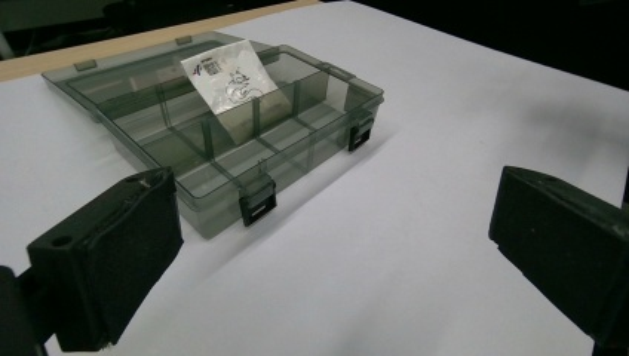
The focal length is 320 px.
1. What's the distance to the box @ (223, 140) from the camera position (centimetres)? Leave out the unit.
25.9
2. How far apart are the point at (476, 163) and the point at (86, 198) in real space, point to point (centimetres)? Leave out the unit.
31.8
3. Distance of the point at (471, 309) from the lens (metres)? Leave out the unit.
0.193
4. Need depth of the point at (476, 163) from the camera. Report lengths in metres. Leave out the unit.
0.296
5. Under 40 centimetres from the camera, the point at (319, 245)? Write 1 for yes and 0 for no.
1
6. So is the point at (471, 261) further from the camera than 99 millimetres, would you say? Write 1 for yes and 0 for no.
1
